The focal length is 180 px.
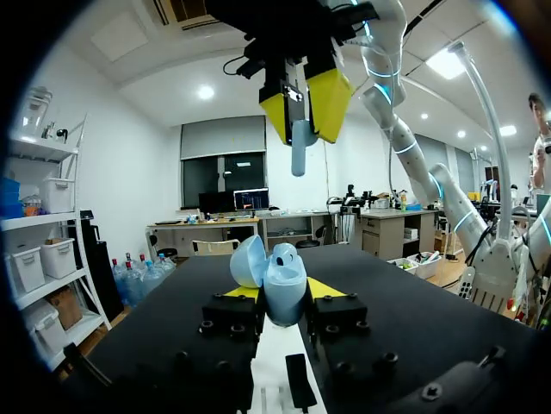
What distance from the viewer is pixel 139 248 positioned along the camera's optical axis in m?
1.836

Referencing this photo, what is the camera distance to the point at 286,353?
187 mm

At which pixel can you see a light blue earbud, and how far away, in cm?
(298,149), 9.0 cm

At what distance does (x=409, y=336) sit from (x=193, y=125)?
3.678 meters

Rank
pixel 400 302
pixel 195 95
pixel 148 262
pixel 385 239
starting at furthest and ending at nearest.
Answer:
1. pixel 195 95
2. pixel 385 239
3. pixel 148 262
4. pixel 400 302

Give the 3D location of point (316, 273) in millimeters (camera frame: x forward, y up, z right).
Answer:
(472, -173, 89)

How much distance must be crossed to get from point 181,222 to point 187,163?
4.026 ft

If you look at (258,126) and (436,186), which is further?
(258,126)

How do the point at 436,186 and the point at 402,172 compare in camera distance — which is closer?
the point at 436,186

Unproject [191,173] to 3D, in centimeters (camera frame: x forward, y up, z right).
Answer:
(292.9, 66.4, -166.9)

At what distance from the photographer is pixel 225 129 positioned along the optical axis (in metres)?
2.879

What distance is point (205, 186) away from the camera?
2968 mm

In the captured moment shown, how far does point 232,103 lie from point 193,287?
8.894 ft

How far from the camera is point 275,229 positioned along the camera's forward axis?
2.862 meters

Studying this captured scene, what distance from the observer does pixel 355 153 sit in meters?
2.920

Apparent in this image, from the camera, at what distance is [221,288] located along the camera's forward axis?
1.325 feet

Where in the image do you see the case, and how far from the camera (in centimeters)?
(279,285), 9.2 centimeters

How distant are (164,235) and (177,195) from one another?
2.475ft

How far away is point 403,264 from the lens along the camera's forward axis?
1.508 meters
